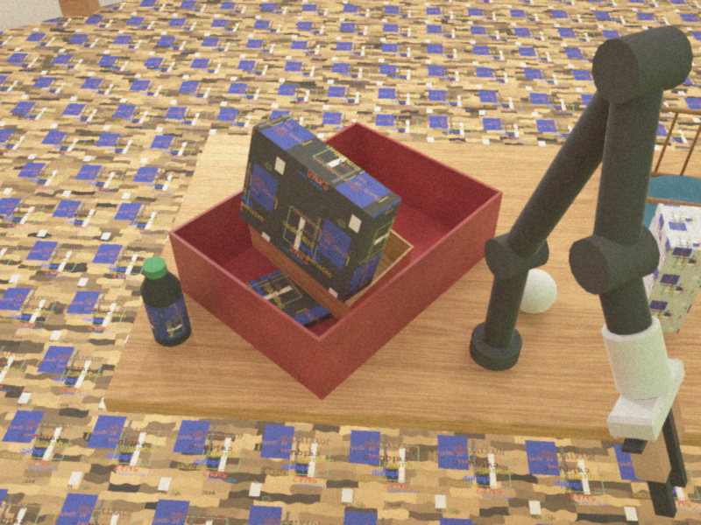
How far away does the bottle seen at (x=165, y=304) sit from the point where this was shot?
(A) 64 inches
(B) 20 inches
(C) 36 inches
(C) 36 inches
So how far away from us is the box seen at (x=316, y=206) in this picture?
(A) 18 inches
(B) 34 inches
(B) 34 inches
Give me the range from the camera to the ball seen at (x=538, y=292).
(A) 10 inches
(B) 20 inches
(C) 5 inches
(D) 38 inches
(D) 38 inches
